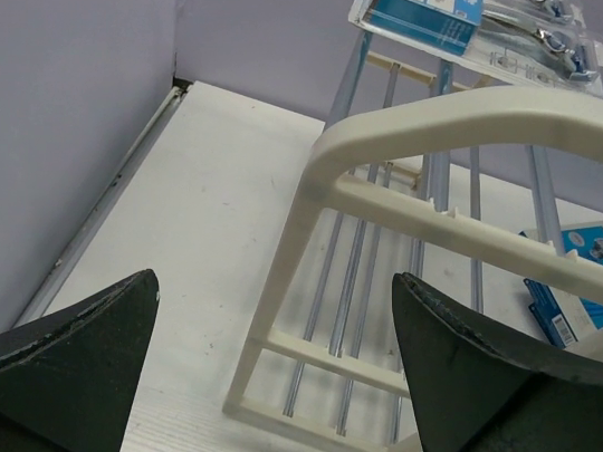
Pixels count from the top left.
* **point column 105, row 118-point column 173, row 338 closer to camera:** Point column 173, row 338
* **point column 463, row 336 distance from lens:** 9.0 cm
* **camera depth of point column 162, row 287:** 52.9 cm
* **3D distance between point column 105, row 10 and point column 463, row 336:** 55.3 cm
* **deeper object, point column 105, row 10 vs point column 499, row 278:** Point column 499, row 278
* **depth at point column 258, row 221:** 62.5 cm
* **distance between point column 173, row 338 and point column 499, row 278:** 48.1 cm
